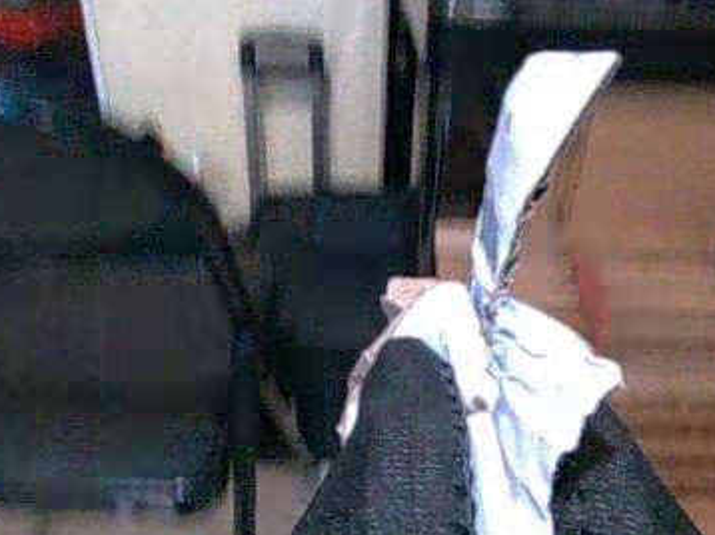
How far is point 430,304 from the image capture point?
0.290ft

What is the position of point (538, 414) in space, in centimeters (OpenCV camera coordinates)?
(1.7, 1.4, 7.3)

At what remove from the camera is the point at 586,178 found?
0.844 m

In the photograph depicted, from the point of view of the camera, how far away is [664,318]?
71.7 cm

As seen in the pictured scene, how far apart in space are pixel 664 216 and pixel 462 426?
2.836 ft

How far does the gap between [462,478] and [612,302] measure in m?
0.713

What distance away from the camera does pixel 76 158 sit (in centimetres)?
53.0

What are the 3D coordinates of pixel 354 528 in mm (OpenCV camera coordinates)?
(0, 21, 63)

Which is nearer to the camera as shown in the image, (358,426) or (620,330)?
(358,426)

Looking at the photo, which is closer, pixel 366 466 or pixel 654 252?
pixel 366 466

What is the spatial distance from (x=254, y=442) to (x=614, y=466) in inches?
25.05

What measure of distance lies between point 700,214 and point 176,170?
593mm

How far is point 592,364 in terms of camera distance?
0.078 meters

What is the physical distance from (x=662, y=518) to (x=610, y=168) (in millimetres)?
820

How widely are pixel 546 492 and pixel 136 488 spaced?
0.641m

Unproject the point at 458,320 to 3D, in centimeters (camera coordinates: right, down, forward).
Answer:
(1.1, 0.6, 8.6)

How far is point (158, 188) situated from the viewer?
54.5 cm

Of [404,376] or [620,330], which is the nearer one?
[404,376]

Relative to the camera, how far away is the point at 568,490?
0.068 meters

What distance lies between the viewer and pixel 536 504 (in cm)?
6.8

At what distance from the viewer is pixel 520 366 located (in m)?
0.079
